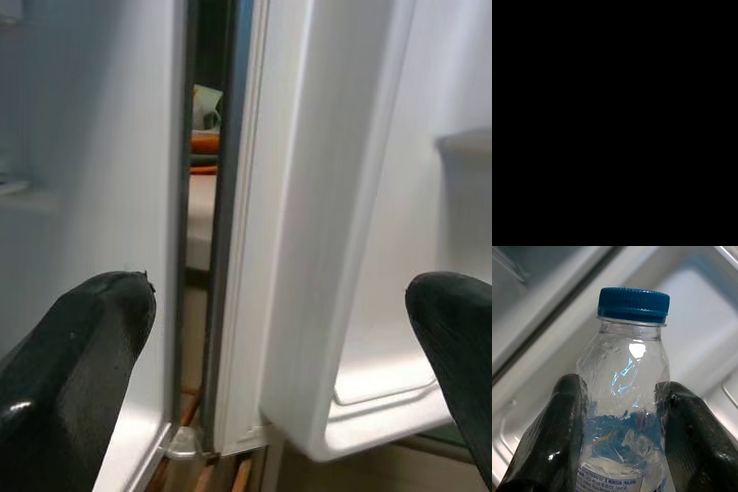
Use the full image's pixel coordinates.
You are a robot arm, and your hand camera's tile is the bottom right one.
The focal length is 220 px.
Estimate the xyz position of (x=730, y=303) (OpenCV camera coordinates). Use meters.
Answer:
(0.130, -0.074, 0.249)

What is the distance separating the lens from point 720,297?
0.250 metres

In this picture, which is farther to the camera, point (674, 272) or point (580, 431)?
point (674, 272)

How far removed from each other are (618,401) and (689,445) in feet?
0.104

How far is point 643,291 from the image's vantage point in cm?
7.7

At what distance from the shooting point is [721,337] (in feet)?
0.828

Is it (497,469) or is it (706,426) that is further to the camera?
(497,469)

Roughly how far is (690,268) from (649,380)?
0.695ft

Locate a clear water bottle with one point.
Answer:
(625,418)

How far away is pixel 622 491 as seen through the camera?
0.287 ft

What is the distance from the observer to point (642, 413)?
8.8cm

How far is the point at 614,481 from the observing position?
0.087m

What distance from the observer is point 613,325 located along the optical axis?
0.279 ft

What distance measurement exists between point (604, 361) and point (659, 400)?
0.092 feet

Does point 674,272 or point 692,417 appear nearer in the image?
point 692,417

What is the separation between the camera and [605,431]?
89 mm

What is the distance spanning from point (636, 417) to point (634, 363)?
22mm

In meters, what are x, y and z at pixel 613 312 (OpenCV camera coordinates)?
(-0.001, -0.021, 0.082)
